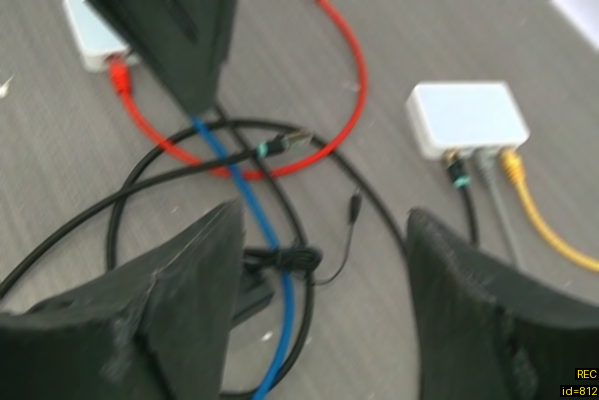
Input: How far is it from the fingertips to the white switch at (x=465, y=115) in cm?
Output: 33.7 centimetres
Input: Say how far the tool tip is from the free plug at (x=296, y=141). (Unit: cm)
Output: 25.3 centimetres
